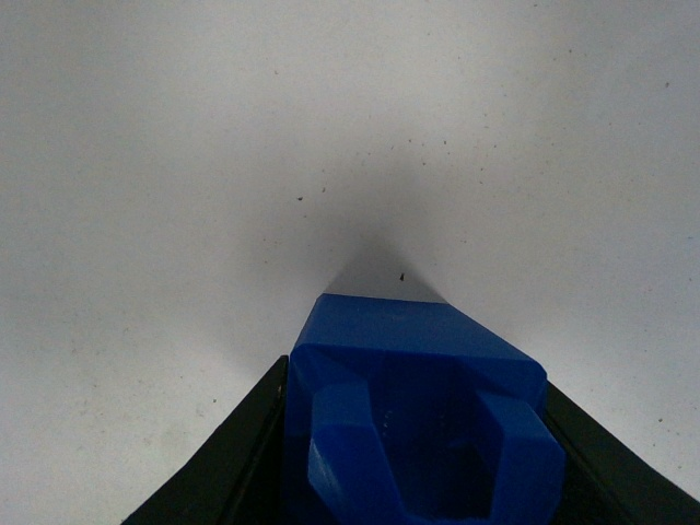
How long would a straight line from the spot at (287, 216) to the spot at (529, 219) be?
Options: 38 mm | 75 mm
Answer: 75 mm
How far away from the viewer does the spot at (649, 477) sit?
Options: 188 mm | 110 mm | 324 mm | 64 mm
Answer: 64 mm
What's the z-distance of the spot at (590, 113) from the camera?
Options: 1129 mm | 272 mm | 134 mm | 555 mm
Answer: 134 mm
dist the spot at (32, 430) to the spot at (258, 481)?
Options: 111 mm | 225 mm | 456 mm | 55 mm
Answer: 111 mm
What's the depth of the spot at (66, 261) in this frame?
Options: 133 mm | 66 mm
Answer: 133 mm
